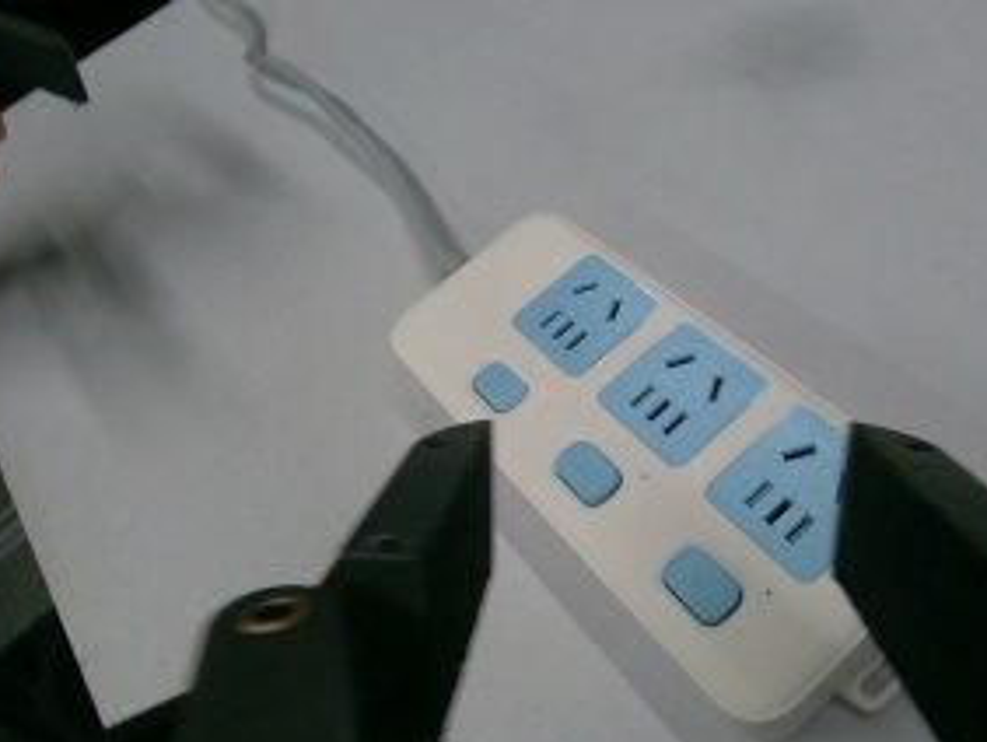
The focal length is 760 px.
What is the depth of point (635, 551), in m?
0.18
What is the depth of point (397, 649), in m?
0.07
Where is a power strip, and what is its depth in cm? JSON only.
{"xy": [666, 446], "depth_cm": 19.3}
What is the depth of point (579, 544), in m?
0.19
